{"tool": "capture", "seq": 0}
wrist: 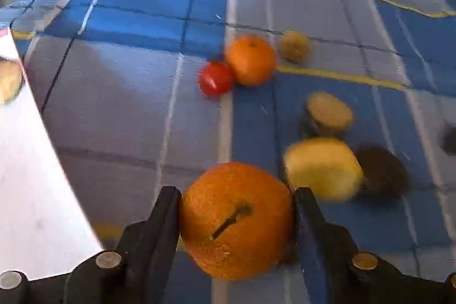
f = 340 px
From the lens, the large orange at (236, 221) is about ten centimetres away.
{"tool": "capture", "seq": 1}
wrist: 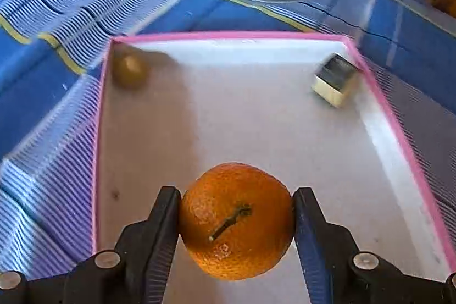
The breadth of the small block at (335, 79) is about three centimetres.
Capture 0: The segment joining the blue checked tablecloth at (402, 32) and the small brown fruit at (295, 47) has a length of seventeen centimetres.
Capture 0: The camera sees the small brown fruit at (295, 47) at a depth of twenty-eight centimetres.
